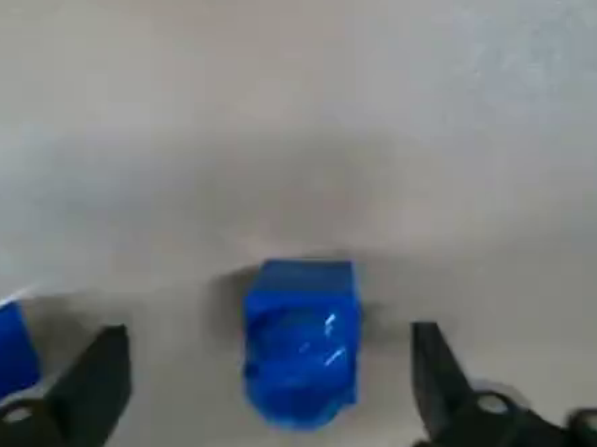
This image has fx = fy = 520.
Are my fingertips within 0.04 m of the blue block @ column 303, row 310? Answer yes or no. yes
